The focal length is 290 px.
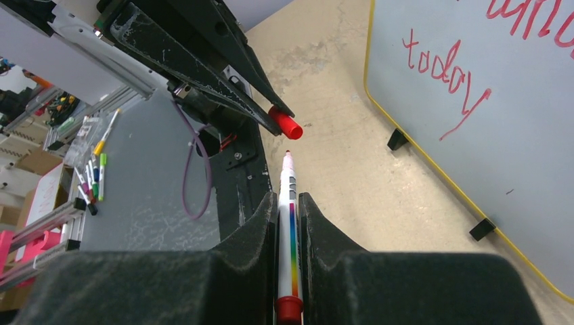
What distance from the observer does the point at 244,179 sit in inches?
20.45

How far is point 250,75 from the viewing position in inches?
8.15

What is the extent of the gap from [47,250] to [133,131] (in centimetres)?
34.4

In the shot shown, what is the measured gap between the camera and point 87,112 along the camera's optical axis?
96.0 cm

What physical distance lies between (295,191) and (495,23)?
20.5cm

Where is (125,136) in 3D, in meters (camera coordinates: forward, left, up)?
(0.769, 0.440, 0.079)

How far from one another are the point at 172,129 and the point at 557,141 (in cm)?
66.6

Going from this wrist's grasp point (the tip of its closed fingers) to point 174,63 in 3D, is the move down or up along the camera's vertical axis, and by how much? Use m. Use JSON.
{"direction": "up", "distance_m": 0.091}

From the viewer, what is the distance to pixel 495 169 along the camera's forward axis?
27.6 centimetres

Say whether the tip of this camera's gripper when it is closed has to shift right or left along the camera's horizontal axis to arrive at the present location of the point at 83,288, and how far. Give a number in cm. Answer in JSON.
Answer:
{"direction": "left", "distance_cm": 2.1}

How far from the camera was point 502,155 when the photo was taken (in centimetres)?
26.2

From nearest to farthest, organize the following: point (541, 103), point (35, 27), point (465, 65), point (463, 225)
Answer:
point (541, 103) < point (465, 65) < point (463, 225) < point (35, 27)

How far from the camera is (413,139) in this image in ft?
1.254

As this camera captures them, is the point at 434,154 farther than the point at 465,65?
Yes

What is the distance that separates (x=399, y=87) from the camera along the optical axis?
0.366m

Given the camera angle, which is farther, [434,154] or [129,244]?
[129,244]

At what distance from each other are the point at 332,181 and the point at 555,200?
25.9cm

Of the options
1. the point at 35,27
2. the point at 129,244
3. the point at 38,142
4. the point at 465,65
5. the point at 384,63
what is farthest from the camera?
the point at 38,142

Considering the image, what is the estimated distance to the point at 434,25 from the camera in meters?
0.278

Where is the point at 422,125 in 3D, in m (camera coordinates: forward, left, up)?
(0.355, -0.157, 0.049)

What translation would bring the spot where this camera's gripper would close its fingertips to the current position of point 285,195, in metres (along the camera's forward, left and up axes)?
(0.007, 0.002, 0.011)

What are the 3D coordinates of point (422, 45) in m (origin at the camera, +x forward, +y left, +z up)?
(0.302, -0.134, 0.126)

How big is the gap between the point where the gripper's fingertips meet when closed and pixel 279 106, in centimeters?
10.2

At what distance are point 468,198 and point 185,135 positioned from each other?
54.6 cm

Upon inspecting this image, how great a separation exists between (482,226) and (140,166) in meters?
0.672

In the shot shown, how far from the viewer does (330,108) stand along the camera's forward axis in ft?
1.630

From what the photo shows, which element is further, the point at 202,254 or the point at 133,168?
the point at 133,168
